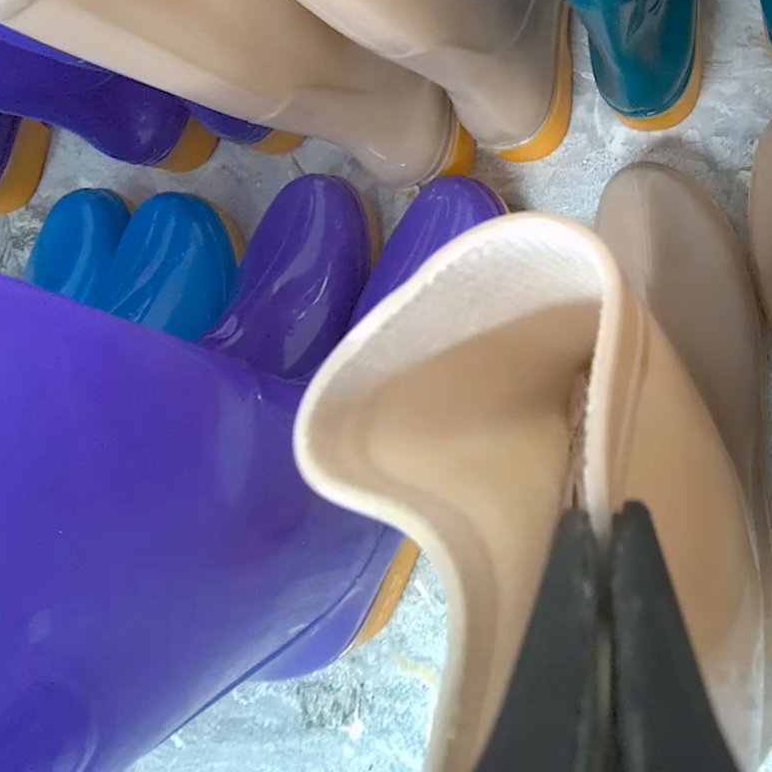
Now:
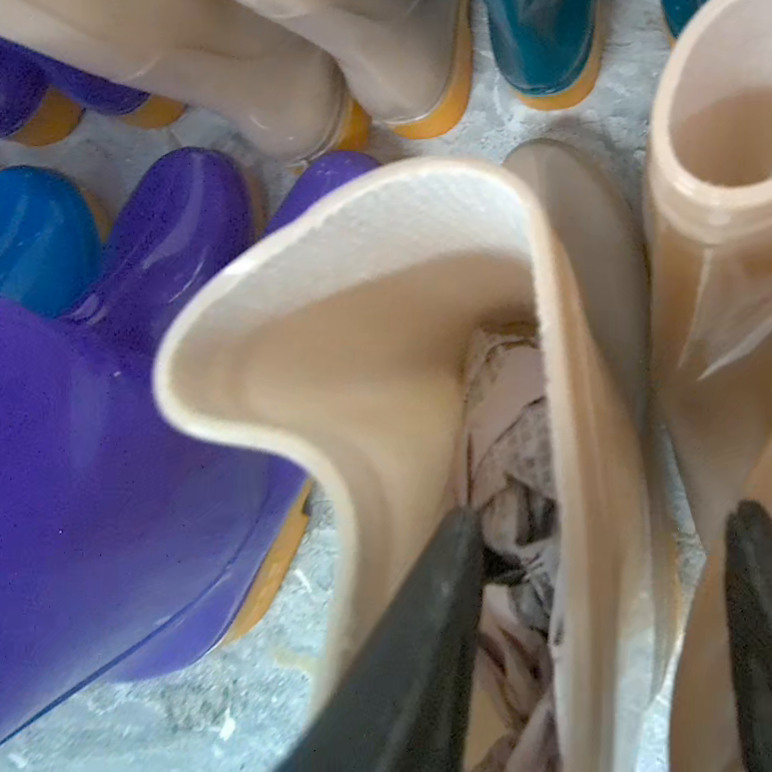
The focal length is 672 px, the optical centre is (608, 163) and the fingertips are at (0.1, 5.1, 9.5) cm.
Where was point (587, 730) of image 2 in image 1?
out of view
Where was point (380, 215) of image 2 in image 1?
[486, 269]
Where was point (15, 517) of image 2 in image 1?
[180, 532]
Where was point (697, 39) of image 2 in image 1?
out of view
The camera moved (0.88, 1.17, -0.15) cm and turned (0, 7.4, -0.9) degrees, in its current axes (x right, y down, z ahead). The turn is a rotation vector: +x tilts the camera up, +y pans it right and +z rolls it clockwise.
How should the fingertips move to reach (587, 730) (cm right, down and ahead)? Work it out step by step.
Same point in image 1: out of view, so can't triangulate
Estimated depth ≈ 8.6 cm
Right of the camera ≈ -0.3 cm
Down from the camera ≈ 6.8 cm
Offset = (right, down, depth) - fingertips = (-0.3, 6.8, 8.6) - (0.1, 5.1, 9.5) = (-0.4, 1.7, -0.9) cm
Between the fingers? maybe
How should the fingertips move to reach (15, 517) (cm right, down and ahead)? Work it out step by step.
Same point in image 1: (180, 532)
Lens distortion: small, but non-square pixels can throw off triangulation
Estimated depth ≈ 20.6 cm
Right of the camera ≈ -18.2 cm
Down from the camera ≈ 10.2 cm
Offset = (right, down, depth) - fingertips = (-18.2, 10.2, 20.6) - (0.1, 5.1, 9.5) = (-18.3, 5.1, 11.1) cm
Between the fingers? no
